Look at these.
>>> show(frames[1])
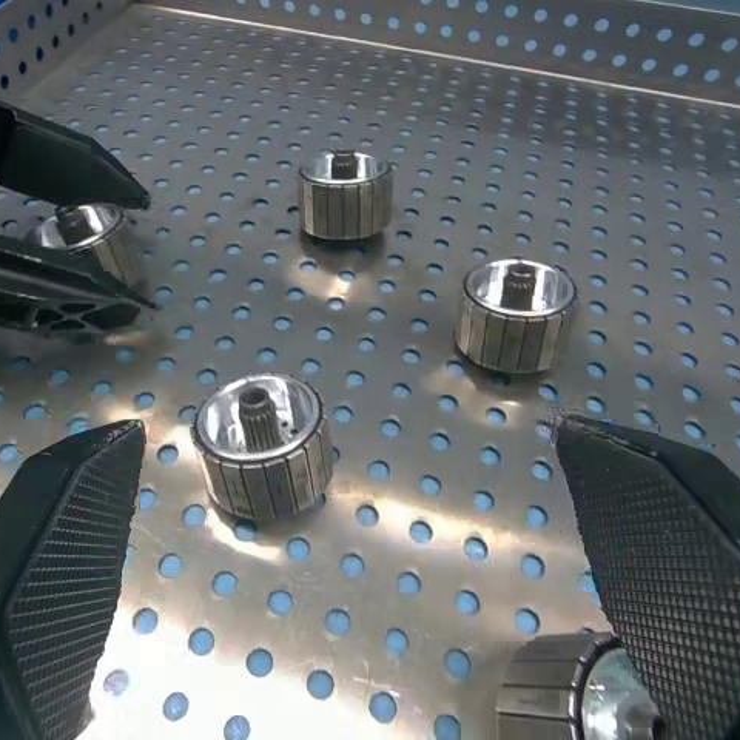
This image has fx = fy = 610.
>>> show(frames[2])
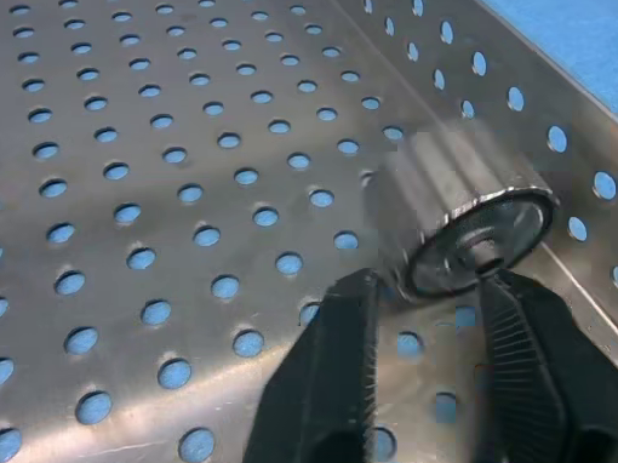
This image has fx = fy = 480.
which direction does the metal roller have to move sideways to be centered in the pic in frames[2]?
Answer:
left
